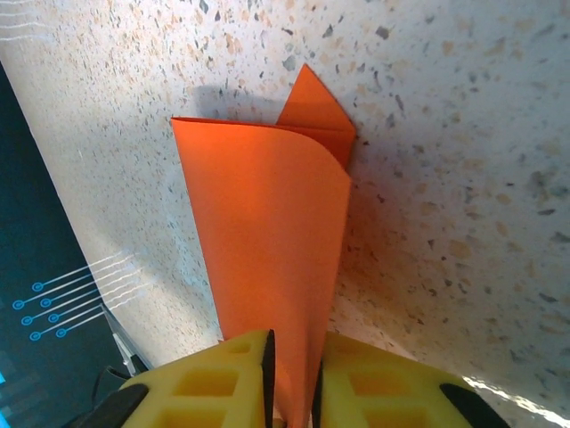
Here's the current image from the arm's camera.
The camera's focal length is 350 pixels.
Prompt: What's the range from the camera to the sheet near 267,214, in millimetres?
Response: 111 mm

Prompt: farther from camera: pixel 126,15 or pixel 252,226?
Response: Pixel 126,15

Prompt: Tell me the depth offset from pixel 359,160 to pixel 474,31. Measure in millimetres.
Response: -27 mm

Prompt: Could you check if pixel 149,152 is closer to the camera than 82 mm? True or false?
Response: False

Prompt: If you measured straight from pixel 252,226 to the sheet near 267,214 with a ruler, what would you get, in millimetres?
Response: 12 mm

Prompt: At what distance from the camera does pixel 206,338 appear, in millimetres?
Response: 232 mm

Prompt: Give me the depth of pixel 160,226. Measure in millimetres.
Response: 217 mm

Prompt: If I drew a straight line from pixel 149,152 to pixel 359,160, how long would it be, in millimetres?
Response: 140 mm

